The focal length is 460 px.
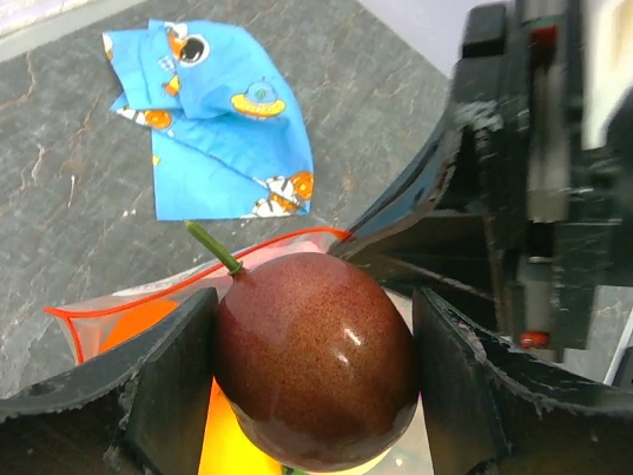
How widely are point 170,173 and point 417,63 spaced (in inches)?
15.63

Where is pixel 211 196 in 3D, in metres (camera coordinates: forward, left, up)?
(0.467, 0.106, 0.042)

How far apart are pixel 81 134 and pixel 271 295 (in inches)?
16.44

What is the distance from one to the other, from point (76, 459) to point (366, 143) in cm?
53.0

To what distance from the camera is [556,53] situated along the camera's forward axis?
107 mm

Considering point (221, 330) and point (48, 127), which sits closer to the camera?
point (221, 330)

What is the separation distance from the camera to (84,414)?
0.208ft

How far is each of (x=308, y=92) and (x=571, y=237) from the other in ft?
1.658

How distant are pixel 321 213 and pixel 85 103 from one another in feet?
0.883

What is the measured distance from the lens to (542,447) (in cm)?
6.1

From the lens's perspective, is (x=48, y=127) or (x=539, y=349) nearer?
(x=539, y=349)

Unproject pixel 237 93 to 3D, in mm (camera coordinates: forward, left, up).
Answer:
(480, 82, 150)

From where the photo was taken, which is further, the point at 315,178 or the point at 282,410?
the point at 315,178

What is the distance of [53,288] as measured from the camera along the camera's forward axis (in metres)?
0.389

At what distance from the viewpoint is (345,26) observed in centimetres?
64.6

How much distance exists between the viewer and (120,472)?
0.074 m

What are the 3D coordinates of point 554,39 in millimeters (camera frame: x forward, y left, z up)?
(109, -57, 48)

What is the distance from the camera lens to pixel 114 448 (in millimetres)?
72

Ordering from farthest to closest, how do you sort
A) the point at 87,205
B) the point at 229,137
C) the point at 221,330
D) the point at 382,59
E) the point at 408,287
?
the point at 382,59 > the point at 229,137 > the point at 87,205 > the point at 408,287 > the point at 221,330

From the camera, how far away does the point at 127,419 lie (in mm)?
77

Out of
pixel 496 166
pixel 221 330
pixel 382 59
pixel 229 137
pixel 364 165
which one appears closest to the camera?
pixel 496 166

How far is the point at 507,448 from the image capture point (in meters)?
0.073

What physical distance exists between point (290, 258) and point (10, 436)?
91 mm
